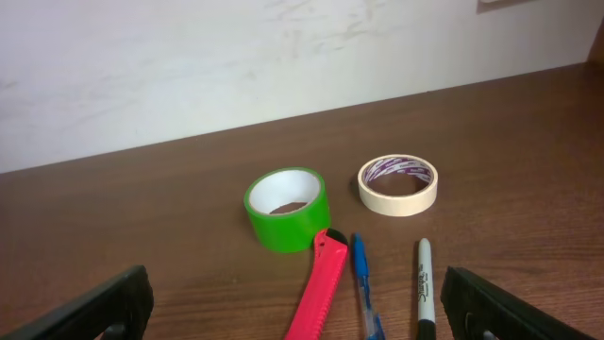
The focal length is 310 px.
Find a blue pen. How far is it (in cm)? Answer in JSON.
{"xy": [370, 320], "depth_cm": 24.6}
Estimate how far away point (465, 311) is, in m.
0.083
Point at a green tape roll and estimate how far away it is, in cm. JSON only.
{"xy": [288, 185], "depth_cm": 38.0}
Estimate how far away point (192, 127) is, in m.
0.635
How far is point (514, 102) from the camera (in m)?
0.506
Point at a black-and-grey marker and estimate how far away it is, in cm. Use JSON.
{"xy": [427, 325], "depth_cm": 22.8}
